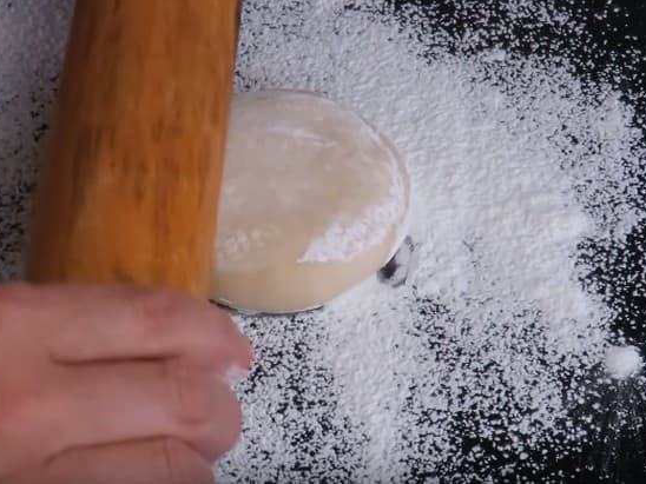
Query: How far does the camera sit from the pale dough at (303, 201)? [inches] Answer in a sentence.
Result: The distance between the lens and the pale dough at (303, 201) is 13.6 inches.
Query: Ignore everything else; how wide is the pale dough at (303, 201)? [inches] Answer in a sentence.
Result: The width of the pale dough at (303, 201) is 2.3 inches.
